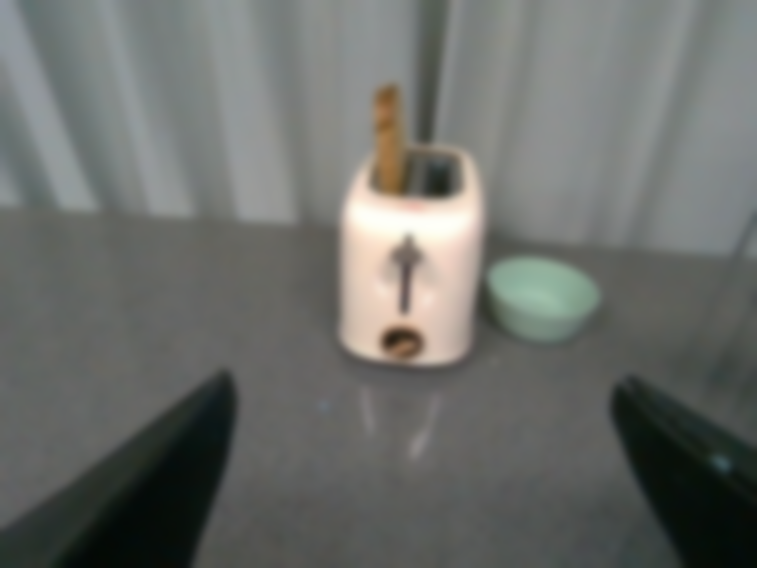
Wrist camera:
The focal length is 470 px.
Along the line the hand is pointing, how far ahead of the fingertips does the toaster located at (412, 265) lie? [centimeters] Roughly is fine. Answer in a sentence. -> To be level with the toaster located at (412, 265), the gripper must still advance 27 cm.
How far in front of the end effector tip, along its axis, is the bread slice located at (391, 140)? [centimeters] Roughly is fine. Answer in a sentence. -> Depth-wise, along the approach, the bread slice located at (391, 140) lies in front of the fingers by 35 cm.
